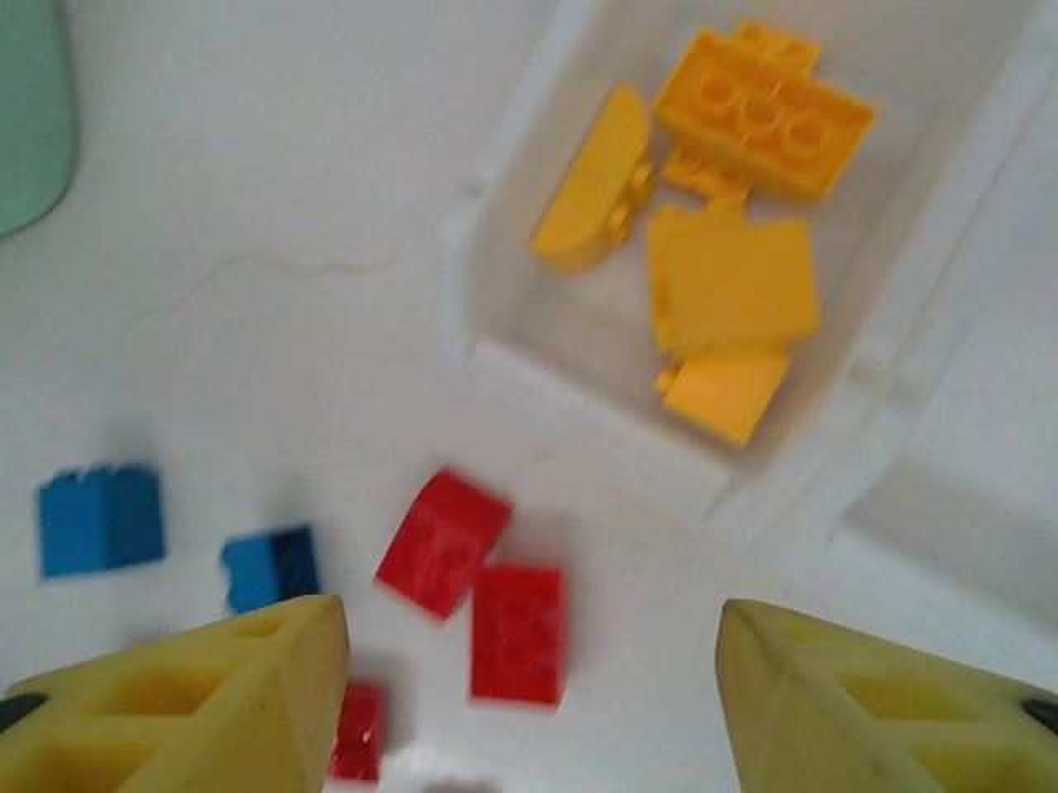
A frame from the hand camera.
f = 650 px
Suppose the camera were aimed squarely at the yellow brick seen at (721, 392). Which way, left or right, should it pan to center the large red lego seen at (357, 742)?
left
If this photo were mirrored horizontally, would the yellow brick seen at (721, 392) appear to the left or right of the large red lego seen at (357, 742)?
left
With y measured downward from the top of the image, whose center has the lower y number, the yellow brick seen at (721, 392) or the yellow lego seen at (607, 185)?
the yellow lego
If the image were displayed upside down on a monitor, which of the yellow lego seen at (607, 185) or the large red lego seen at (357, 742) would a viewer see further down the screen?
the yellow lego
